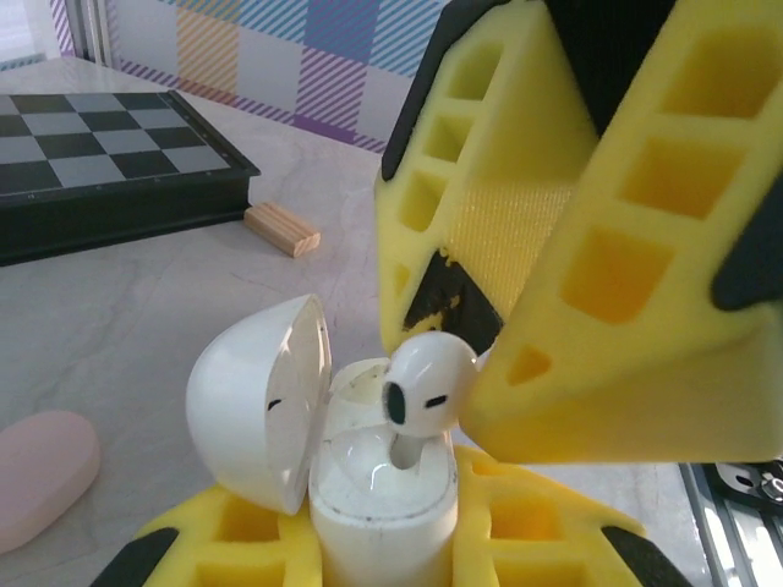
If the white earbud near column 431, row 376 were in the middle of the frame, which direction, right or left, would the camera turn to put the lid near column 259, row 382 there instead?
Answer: left
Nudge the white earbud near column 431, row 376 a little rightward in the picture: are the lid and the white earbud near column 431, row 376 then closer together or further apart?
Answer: further apart
